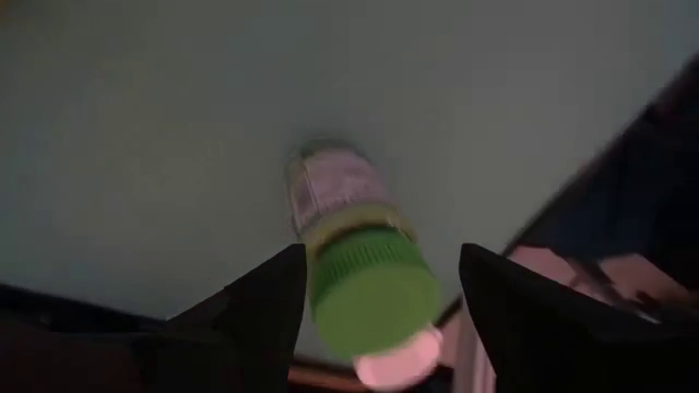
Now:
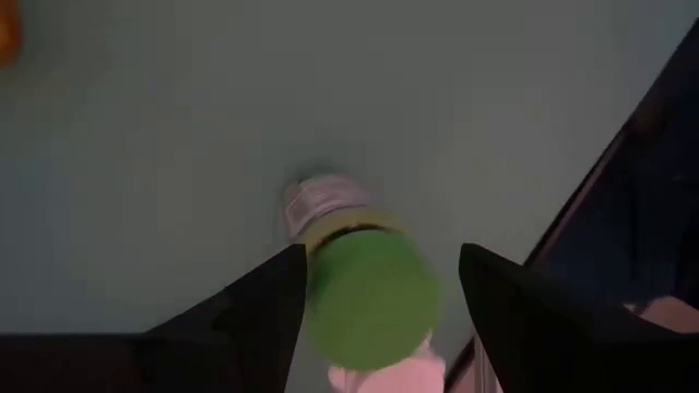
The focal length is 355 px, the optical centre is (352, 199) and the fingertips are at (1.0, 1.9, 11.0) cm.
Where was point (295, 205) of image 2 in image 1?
[299, 189]
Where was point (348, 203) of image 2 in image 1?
[355, 199]
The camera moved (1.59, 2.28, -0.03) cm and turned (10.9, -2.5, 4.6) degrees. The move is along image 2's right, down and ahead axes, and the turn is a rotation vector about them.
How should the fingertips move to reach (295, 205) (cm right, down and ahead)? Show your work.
In image 1: (299, 189)
Lens distortion: small
Without the rotation = (299, 189) rotated by (-10.9, 2.5, -4.6) degrees = (316, 261)
Parallax in y = 261 - 205 = 56 px
Pixels from centre = 261 - 199 = 62 px
Depth = (focal length * move down - pixels from centre * move ahead) / parallax = (355 * 2.28 - 62 * (-0.03)) / 56 = (809.4 - (-1.86)) / 56 = 811.26 / 56 = 14.5 cm
Right of the camera = (x - centre x) * depth / focal length = (295 - 352) * 14.5 / 355 = -2.3 cm
Down from the camera = (y - centre y) * depth / focal length = (205 - 199) * 14.5 / 355 = 0.2 cm
From the fingertips = (right, down, depth) - fingertips = (-2.3, 0.2, 14.5) - (1.0, 1.9, 11.0) = (-3.3, -1.7, 3.5) cm
Would the fingertips close on that exact spot? no
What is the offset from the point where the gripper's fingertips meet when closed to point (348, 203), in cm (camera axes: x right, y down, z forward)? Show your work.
In image 1: (355, 199)
Lens distortion: small
Without the rotation = (355, 199) rotated by (-10.9, 2.5, -4.6) degrees = (373, 266)
Parallax in y = 266 - 203 = 63 px
Pixels from centre = 266 - 199 = 67 px
Depth = (focal length * move down - pixels from centre * move ahead) / parallax = (355 * 2.28 - 67 * (-0.03)) / 63 = (809.4 - (-2.01)) / 63 = 811.41 / 63 = 12.9 cm
Right of the camera = (x - centre x) * depth / focal length = (348 - 352) * 12.9 / 355 = -0.1 cm
Down from the camera = (y - centre y) * depth / focal length = (203 - 199) * 12.9 / 355 = 0.1 cm
From the fingertips = (right, down, depth) - fingertips = (-0.1, 0.1, 12.9) - (1.0, 1.9, 11.0) = (-1.1, -1.8, 1.9) cm
Would the fingertips close on that exact spot? no
